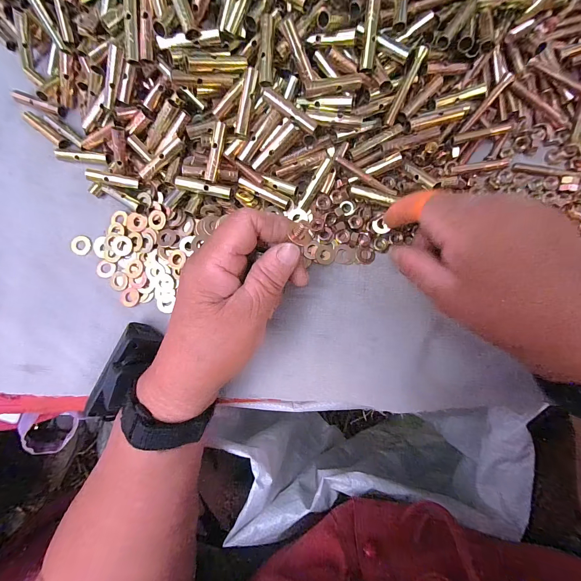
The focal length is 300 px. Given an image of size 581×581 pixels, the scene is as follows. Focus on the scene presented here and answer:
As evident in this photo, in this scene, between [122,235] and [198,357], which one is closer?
[198,357]

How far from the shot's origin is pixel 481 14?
0.229 metres

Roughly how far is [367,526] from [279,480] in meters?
0.094

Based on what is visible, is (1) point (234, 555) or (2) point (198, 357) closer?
(2) point (198, 357)

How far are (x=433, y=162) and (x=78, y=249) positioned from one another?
30.7cm

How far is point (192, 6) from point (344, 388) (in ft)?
0.957

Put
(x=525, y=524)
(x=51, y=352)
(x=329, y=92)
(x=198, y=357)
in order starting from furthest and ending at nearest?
1. (x=525, y=524)
2. (x=51, y=352)
3. (x=329, y=92)
4. (x=198, y=357)

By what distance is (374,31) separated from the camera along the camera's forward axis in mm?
212

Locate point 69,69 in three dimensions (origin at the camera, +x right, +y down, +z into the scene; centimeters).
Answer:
(-18.3, -18.4, 24.9)

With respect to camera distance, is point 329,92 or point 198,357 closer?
point 198,357

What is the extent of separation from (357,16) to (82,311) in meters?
0.315

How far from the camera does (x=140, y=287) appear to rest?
25.0cm

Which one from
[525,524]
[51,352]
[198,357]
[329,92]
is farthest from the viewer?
[525,524]

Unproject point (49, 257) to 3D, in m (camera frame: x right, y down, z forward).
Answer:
(-0.209, -0.028, 0.260)

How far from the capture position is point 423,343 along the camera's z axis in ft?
0.793

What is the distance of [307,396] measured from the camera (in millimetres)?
242

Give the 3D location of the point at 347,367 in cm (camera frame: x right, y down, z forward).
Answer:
(4.6, 6.2, 24.4)

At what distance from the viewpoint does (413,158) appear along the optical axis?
0.246 meters

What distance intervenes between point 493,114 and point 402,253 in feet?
0.510

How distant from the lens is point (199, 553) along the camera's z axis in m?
0.262

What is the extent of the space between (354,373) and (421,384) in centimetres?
5.4

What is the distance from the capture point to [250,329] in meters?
0.177

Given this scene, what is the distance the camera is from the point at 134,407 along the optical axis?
18.9 cm
